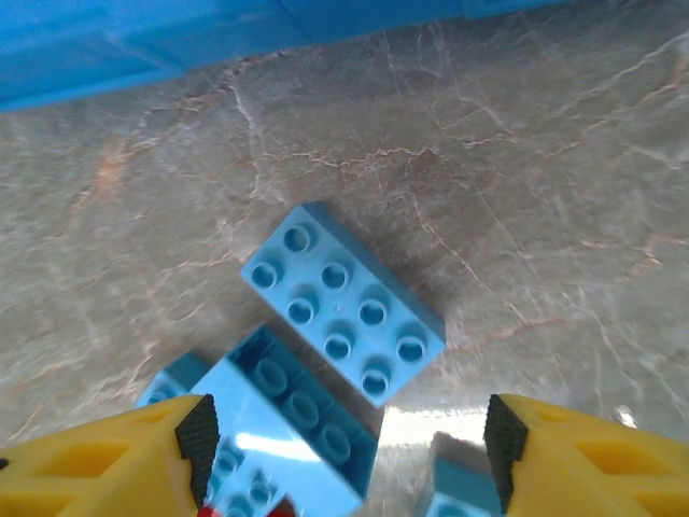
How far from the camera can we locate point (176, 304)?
168 mm

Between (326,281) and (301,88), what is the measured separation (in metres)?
0.067

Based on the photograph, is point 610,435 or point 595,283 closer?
point 610,435

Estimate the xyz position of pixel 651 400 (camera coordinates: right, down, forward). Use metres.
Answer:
(0.100, 0.048, 0.137)

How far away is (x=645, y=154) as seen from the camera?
126 mm

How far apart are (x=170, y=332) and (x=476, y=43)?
15.4cm

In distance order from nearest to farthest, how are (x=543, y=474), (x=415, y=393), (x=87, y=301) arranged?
(x=543, y=474) < (x=415, y=393) < (x=87, y=301)

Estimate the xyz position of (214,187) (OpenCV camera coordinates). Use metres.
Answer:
(-0.050, -0.025, 0.156)

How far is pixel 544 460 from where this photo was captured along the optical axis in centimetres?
6.8

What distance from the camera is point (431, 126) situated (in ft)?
0.449

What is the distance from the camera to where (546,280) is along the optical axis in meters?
0.138

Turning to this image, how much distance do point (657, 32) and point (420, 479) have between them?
0.166 metres

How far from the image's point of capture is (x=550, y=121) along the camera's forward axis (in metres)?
0.129

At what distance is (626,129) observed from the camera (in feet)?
0.412

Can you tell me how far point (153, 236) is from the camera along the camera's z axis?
6.48 inches

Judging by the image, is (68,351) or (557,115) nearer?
(557,115)

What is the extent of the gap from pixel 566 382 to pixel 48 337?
0.691 ft

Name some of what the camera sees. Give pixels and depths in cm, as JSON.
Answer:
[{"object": "light blue brick", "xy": [342, 307], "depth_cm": 13.3}]
